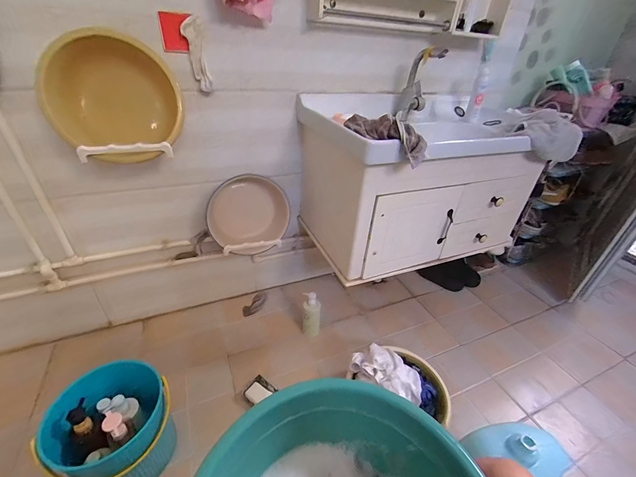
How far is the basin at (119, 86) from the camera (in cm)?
72.8
